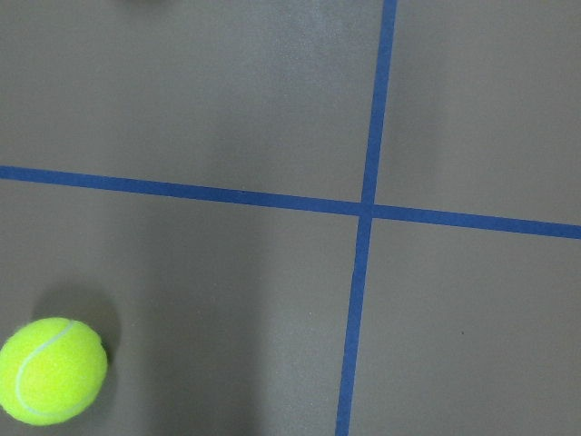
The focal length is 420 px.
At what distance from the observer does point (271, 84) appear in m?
0.32

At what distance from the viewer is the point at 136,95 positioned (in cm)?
31.7

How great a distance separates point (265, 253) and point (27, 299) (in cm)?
18.6

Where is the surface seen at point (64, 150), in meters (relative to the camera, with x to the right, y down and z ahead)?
(-0.172, -0.050, 0.318)

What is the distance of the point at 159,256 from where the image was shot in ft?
1.04

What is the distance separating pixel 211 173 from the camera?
317 millimetres

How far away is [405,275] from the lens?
0.32 metres

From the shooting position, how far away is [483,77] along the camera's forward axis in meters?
0.31

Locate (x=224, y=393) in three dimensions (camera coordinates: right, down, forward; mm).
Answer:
(-50, 135, 319)

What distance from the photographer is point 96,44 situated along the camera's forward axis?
12.47 inches

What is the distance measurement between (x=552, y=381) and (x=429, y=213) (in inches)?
6.23

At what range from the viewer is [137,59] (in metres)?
0.32

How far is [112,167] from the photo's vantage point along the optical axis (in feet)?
1.04

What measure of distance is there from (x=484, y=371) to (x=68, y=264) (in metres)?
0.33

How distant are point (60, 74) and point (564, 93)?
380 millimetres

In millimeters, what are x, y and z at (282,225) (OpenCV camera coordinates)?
(-6, 7, 317)

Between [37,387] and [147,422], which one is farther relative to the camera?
[147,422]

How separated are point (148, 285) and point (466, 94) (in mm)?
280

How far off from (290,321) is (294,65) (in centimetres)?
19.3

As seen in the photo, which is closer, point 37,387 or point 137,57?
point 37,387
